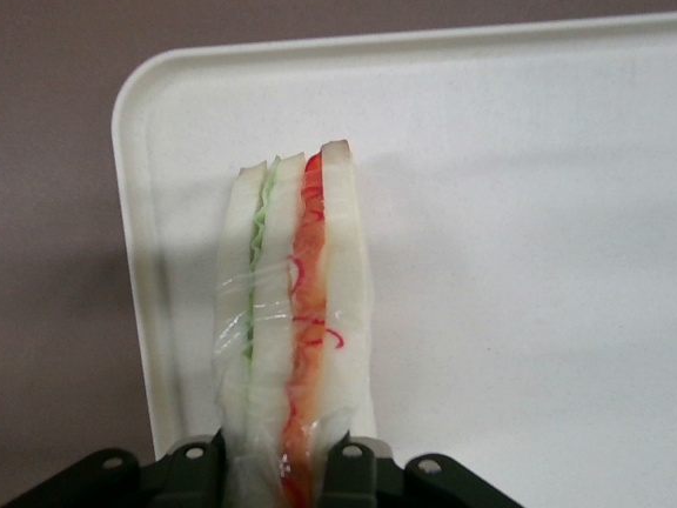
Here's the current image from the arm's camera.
Prompt: Would you say the spot at (567, 353) or the spot at (371, 468) is farther from the camera?
Response: the spot at (567, 353)

Prompt: The spot at (168, 303) and the spot at (570, 178): distance?
Response: 199 millimetres

Prompt: How far is the spot at (332, 119) from me, looking through this camera?
Response: 210 millimetres

